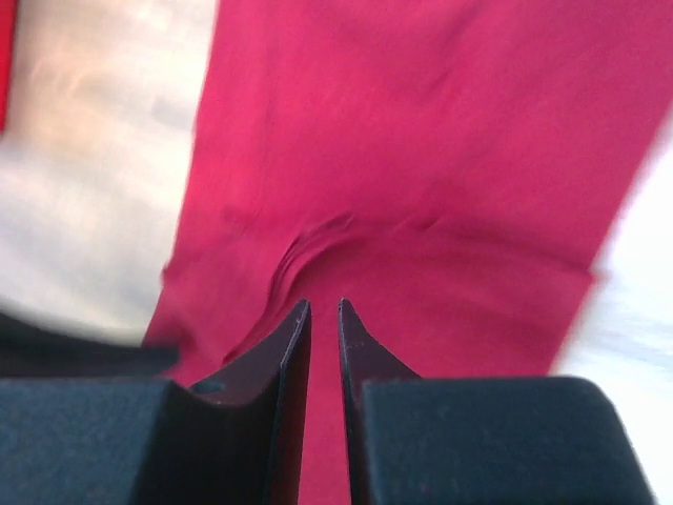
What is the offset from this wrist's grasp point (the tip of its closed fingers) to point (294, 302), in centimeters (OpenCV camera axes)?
(-2.2, 1.0, 10.9)

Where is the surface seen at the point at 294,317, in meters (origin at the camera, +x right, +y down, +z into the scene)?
(-0.014, 0.019, 0.126)

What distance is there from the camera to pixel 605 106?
0.182 metres

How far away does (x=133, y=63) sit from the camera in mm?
312

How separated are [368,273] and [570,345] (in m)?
0.108

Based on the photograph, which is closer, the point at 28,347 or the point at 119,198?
the point at 28,347

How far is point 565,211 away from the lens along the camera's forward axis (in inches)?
7.55

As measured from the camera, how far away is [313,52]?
242 mm

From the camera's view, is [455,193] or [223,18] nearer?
[455,193]

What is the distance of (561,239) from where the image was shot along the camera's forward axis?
0.194 metres

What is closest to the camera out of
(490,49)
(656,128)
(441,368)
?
(656,128)

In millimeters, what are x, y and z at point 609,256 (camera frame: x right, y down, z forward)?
(125, 1, 189)

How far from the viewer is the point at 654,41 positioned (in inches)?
6.84

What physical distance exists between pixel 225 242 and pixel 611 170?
0.735 ft

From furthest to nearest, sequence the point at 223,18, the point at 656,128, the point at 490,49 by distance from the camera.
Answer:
the point at 223,18 → the point at 490,49 → the point at 656,128

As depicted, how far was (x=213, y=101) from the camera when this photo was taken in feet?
0.904

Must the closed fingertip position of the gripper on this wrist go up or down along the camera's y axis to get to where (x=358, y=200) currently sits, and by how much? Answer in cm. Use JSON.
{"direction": "up", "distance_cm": 5.0}

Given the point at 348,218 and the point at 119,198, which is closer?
the point at 348,218

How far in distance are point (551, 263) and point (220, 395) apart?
0.177m

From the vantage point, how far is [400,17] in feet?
0.719

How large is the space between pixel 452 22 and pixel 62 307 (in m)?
0.391

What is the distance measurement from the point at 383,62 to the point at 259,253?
13.4 centimetres

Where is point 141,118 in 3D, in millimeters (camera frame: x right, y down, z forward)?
(-151, -104, 312)

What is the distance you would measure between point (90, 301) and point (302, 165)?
0.241 metres

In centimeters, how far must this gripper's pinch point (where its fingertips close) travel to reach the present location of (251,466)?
9.0

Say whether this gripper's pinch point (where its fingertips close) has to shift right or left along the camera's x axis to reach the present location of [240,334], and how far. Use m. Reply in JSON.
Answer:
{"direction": "left", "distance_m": 0.058}

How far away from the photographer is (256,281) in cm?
26.2
